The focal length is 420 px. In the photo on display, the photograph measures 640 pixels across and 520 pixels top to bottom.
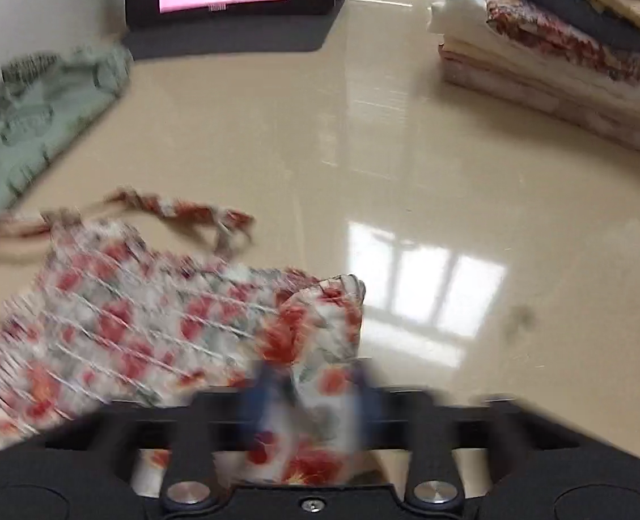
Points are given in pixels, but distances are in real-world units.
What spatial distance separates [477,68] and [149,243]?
0.853 feet

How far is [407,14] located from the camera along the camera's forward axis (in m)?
0.441

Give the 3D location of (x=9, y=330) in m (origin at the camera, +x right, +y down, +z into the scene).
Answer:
(-0.153, 0.034, 0.165)

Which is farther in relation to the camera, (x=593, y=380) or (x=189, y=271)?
(x=189, y=271)

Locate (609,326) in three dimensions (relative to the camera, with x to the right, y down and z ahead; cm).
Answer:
(14.9, 3.4, 17.8)

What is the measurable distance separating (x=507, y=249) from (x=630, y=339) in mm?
85

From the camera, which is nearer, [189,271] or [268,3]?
[189,271]

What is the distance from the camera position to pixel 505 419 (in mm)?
74

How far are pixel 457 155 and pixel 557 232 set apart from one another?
8.5 cm

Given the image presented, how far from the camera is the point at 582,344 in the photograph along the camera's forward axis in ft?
0.570

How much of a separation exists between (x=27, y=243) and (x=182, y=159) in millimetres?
127

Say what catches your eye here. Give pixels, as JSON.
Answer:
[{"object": "floral dress", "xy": [136, 323]}]

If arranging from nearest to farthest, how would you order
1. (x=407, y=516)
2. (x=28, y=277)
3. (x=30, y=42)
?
(x=407, y=516)
(x=28, y=277)
(x=30, y=42)

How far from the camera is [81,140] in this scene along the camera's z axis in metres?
0.315

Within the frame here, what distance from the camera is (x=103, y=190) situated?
26.8 cm

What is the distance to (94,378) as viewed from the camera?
15.0 cm

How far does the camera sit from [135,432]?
7.0 centimetres

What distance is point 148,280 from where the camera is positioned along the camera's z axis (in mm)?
204
